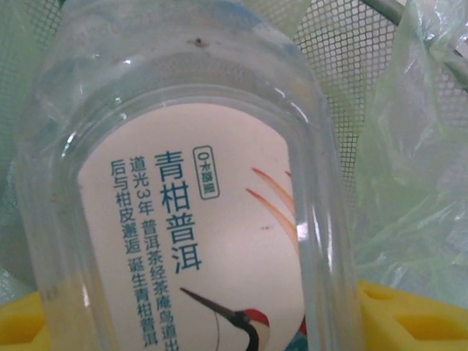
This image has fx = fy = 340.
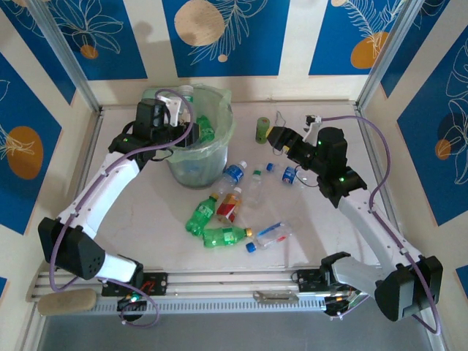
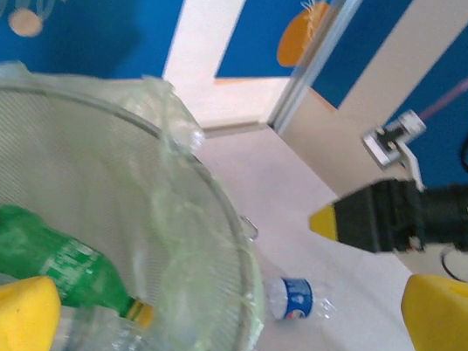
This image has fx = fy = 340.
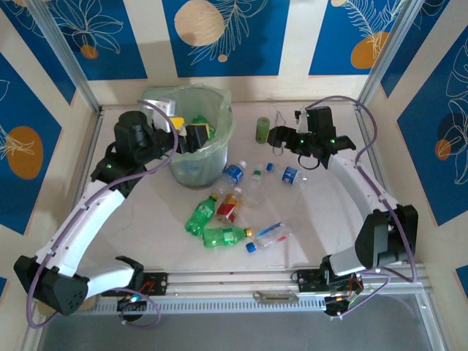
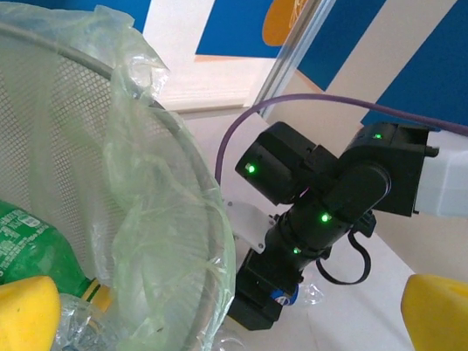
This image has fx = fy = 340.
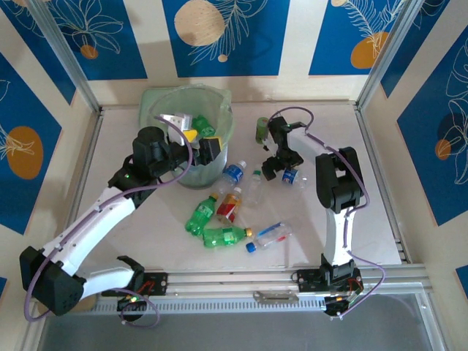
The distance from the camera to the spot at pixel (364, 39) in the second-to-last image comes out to 28.2 inches.
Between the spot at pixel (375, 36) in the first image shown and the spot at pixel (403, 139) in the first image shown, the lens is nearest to the spot at pixel (403, 139) in the first image shown.
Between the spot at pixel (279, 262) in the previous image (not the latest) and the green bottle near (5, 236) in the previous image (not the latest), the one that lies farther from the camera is the spot at pixel (279, 262) in the previous image (not the latest).
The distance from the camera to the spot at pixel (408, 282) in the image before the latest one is 3.7 inches.
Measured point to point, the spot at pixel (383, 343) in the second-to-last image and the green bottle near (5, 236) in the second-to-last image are 20.4 inches apart.
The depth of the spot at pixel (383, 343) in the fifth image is 20.4 inches.
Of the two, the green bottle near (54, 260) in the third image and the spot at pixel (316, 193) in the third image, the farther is the spot at pixel (316, 193) in the third image.
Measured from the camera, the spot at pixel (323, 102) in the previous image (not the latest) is 32.0 inches away.
